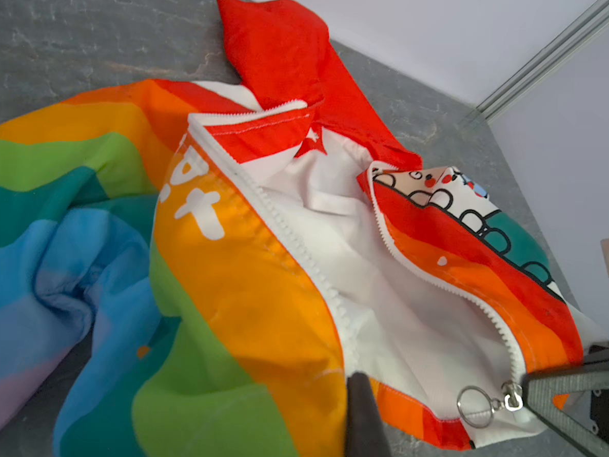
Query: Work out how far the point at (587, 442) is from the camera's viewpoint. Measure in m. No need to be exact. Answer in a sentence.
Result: The photo places the point at (587, 442) at a depth of 0.18 meters.
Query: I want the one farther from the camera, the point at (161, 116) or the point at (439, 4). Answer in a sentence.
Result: Checking the point at (161, 116) against the point at (439, 4), the farther from the camera turns out to be the point at (439, 4).
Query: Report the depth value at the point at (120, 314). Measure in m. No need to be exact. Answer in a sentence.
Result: Seen from the camera, the point at (120, 314) lies at a depth of 0.19 meters.
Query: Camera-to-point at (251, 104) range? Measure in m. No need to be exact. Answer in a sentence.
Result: As far as I can tell, the point at (251, 104) is 0.34 meters from the camera.
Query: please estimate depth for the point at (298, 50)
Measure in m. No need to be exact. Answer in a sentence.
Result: Relative to the camera, the point at (298, 50) sits at a depth of 0.37 meters.
